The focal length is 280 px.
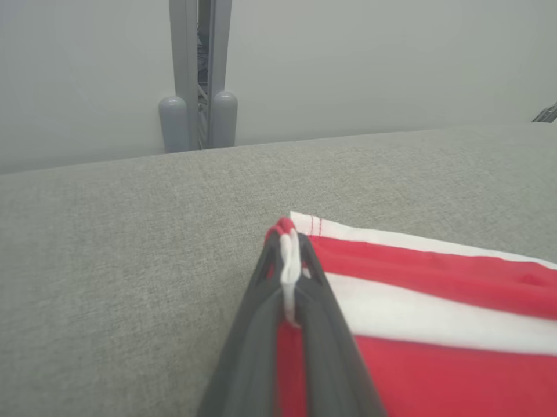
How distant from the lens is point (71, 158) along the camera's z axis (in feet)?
1.428

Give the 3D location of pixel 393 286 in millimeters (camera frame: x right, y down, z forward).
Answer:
(54, 37, 130)

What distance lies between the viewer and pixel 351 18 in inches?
16.31

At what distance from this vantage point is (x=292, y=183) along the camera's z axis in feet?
0.615

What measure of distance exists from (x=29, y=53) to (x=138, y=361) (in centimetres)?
37.7

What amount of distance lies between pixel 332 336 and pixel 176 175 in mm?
143

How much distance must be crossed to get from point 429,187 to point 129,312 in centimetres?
20.8

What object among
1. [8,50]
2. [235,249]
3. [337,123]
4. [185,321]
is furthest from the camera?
[337,123]

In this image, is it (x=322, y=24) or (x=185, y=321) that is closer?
(x=185, y=321)

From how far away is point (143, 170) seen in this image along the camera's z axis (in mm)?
175

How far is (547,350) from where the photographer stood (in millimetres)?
119

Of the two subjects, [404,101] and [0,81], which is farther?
[404,101]

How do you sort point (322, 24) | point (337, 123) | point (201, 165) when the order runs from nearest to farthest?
point (201, 165)
point (322, 24)
point (337, 123)

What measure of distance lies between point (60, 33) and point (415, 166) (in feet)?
1.263

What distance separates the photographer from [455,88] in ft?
2.000

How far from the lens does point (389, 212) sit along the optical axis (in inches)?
7.26

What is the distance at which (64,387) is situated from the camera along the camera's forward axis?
9.5 centimetres

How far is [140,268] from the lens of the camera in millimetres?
130

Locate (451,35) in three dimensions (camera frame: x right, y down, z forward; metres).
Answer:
(0.307, -0.308, 0.491)

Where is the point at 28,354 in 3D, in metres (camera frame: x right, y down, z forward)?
(-0.089, 0.052, 0.100)

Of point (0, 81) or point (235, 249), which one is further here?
point (0, 81)

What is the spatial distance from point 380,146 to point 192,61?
290 millimetres

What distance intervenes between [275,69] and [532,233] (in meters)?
0.390
